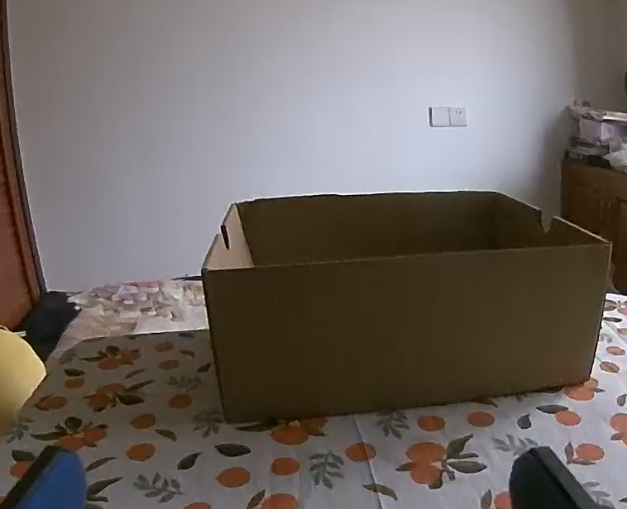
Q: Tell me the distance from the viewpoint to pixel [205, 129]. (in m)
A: It's about 2.066 metres away.
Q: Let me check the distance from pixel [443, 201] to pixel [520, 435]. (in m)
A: Looks like 0.302 metres.
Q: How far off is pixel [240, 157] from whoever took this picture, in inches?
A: Pixel [240, 157] sits about 83.3 inches away.
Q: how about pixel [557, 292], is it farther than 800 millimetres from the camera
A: No.
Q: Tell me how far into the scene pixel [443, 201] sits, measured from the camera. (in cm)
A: I'd estimate 56.5 centimetres.
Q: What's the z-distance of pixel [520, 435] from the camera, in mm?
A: That's 329 millimetres.
